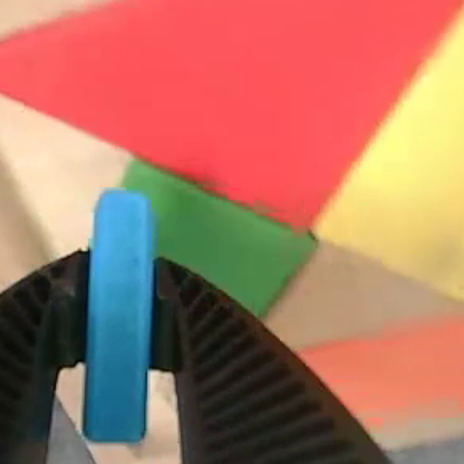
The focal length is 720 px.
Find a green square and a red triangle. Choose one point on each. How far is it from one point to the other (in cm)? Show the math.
Green square: pixel (242, 250), depth ≈ 14.3 cm
Red triangle: pixel (250, 74), depth ≈ 12.6 cm
Difference across the image ≈ 3.3 cm
Depth difference = 14.3 − 12.6 = 1.7 cm
Total distance = √(difference across the image² + depth difference²) = √(3.3² + 1.7²) = 3.7 cm
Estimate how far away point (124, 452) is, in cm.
17.2
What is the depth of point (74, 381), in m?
0.16
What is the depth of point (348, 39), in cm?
12.2
